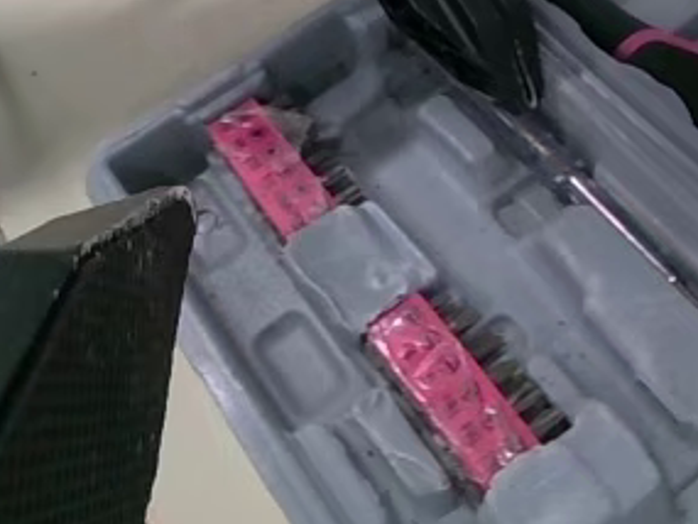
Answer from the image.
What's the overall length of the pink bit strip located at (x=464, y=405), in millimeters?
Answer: 44 millimeters
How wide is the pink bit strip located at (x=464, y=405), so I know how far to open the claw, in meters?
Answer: 0.017 meters
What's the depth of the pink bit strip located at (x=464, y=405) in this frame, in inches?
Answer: 8.3 inches
